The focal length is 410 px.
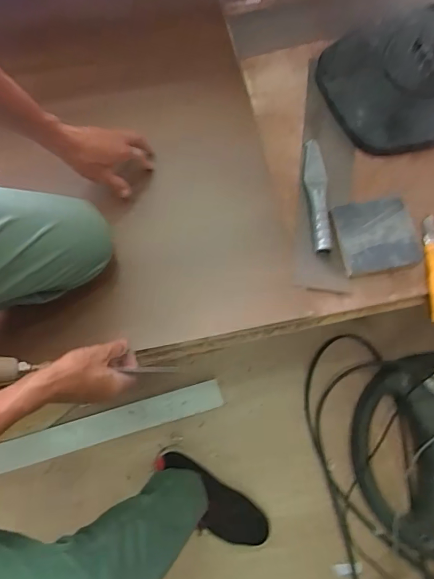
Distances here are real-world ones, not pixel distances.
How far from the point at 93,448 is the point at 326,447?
0.497m

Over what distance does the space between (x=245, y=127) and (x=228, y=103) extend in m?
0.056

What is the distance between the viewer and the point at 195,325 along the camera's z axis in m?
0.585

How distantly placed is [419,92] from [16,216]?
0.660 meters

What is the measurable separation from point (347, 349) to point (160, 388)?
42.3 cm

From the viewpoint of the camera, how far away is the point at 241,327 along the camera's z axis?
585 millimetres

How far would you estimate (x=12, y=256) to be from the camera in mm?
467

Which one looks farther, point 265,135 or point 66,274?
point 265,135

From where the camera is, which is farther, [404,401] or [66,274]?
[404,401]

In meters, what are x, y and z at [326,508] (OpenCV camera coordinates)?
(0.224, 0.448, 0.840)

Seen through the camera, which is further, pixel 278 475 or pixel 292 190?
pixel 278 475

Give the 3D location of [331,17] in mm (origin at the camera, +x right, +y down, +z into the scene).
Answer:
(228, -542, 818)

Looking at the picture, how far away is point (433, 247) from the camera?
63.4cm

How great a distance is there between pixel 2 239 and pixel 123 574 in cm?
40.3

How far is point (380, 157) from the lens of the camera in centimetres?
70.1

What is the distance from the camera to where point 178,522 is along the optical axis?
23.50 inches

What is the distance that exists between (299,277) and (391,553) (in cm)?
61.7

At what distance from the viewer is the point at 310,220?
648 millimetres

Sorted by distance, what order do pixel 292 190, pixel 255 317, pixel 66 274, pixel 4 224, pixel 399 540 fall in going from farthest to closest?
1. pixel 399 540
2. pixel 292 190
3. pixel 255 317
4. pixel 66 274
5. pixel 4 224

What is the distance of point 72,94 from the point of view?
727 mm

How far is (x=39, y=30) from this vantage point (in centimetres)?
79.9

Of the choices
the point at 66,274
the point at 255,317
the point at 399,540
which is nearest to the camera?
the point at 66,274

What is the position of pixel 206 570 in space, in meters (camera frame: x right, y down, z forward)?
(-0.019, 0.538, 0.787)
